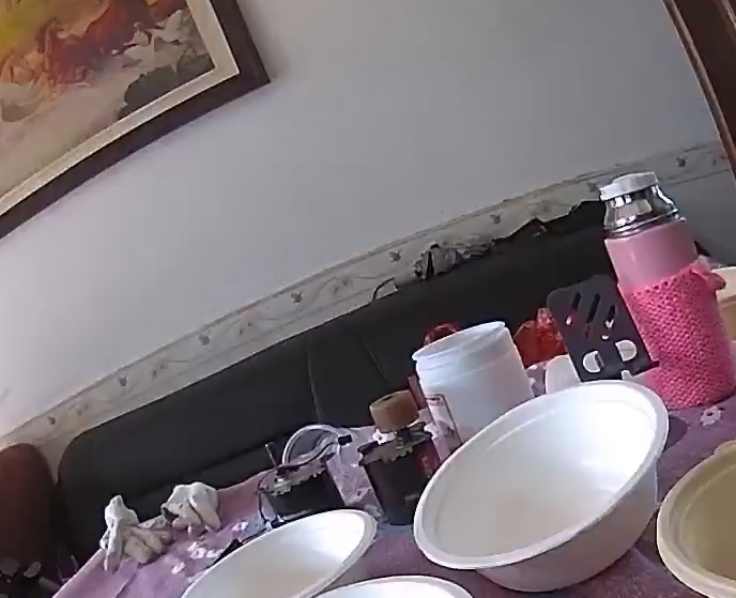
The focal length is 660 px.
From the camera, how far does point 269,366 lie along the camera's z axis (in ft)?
5.591

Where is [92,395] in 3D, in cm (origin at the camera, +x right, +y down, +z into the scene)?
(-86.3, 25.8, 192.3)

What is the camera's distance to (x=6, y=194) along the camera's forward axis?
1903 mm

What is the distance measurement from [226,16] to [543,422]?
1.807 metres

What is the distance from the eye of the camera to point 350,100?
184.2cm

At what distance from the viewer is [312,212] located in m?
1.864

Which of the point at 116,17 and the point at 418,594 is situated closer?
the point at 418,594

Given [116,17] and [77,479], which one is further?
[116,17]

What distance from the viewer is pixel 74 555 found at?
5.317ft

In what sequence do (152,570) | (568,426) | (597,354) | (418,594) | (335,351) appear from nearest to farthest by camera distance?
(418,594) → (568,426) → (597,354) → (152,570) → (335,351)

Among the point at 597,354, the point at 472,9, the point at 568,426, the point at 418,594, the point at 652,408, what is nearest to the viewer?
the point at 418,594

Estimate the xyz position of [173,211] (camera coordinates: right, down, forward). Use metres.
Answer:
(-0.565, -0.281, 1.883)

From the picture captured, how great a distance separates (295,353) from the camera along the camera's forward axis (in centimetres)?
169.6

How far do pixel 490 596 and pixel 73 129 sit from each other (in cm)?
198.3

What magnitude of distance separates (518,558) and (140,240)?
181.3 centimetres

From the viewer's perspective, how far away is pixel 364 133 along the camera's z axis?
6.052 ft

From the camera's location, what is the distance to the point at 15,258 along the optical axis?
191.8cm

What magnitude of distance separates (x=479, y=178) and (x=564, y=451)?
1.525m

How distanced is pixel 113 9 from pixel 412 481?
1959mm

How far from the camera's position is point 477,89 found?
1.821 m

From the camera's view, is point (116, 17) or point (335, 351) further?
point (116, 17)

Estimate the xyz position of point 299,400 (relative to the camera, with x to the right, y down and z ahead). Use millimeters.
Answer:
(-173, 252, 1633)

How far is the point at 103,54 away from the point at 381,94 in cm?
87.7
